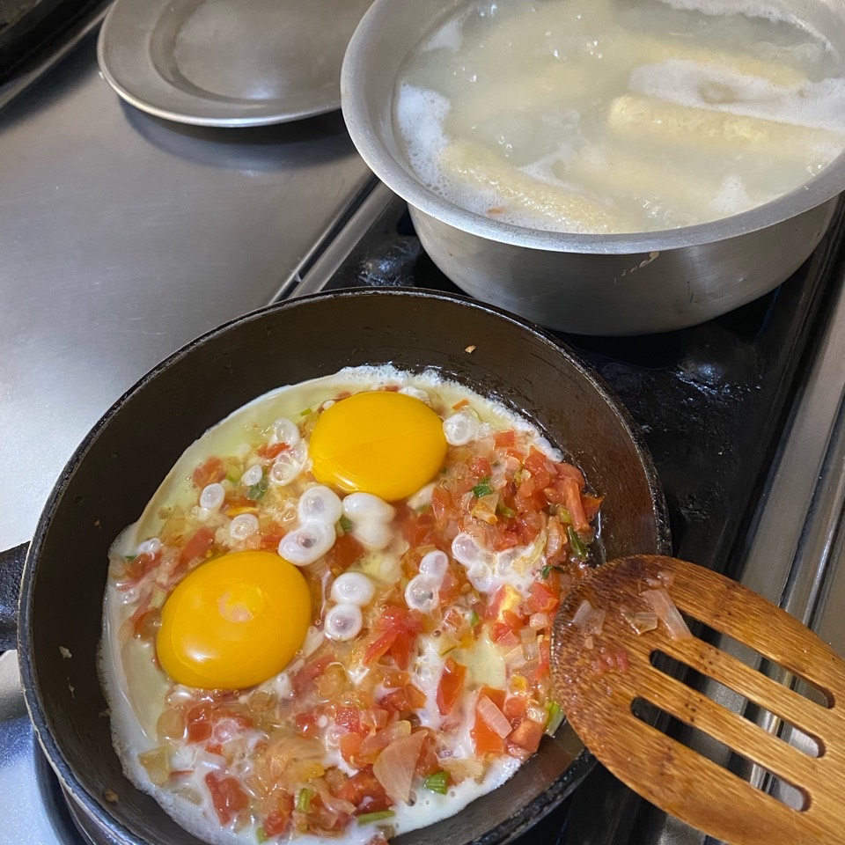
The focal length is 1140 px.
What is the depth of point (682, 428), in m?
0.320
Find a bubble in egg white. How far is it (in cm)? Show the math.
Position in the image: (307, 543)
Opposite edges: (281, 555), (334, 531)
Apparent size = sqrt((334 - 281)**2 + (555 - 531)**2) = 58 px
True size ~ 1.6 cm
Depth = focal length * true size / apparent size = 1140 * 1.6 / 58 = 31.4 cm
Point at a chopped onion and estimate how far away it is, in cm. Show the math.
Position in the image: (399, 765)
Opposite edges: (388, 796), (417, 731)
Apparent size = sqrt((417 - 388)**2 + (796 - 731)**2) = 71 px
True size ~ 1.7 cm
Depth = focal length * true size / apparent size = 1140 * 1.7 / 71 = 27.3 cm
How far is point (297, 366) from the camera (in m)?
0.336
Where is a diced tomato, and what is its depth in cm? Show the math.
Position in the image: (484, 731)
Opposite edges: (485, 753), (491, 687)
Apparent size = sqrt((491 - 485)**2 + (753 - 687)**2) = 66 px
True size ~ 1.6 cm
Depth = focal length * true size / apparent size = 1140 * 1.6 / 66 = 27.6 cm
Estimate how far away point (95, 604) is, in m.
0.300
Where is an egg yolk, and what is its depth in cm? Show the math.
Position in the image: (233, 621)
Opposite edges: (161, 665), (304, 579)
Apparent size = sqrt((304 - 161)**2 + (665 - 579)**2) = 167 px
True size ~ 4.3 cm
Depth = focal length * true size / apparent size = 1140 * 4.3 / 167 = 29.4 cm
